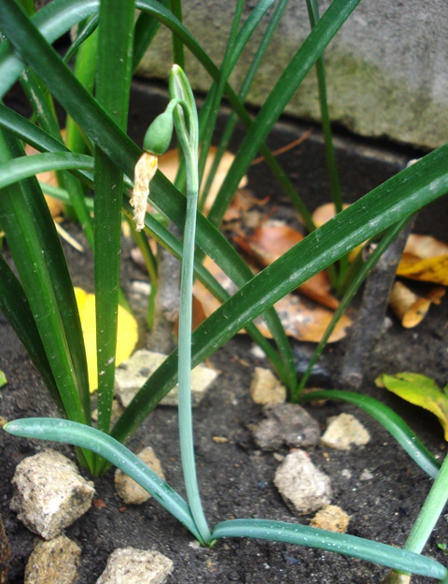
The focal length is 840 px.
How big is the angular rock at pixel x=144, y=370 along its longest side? Approximately 4.3 cm.
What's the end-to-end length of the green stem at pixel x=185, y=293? Probably 15.4 cm.
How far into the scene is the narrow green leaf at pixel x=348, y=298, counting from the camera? The narrow green leaf at pixel x=348, y=298 sits about 34.8 cm away.
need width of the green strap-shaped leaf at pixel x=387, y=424 Around 0.7 cm, I'd say.
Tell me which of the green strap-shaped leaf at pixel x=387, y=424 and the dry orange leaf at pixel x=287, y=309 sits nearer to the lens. The green strap-shaped leaf is closer to the camera.
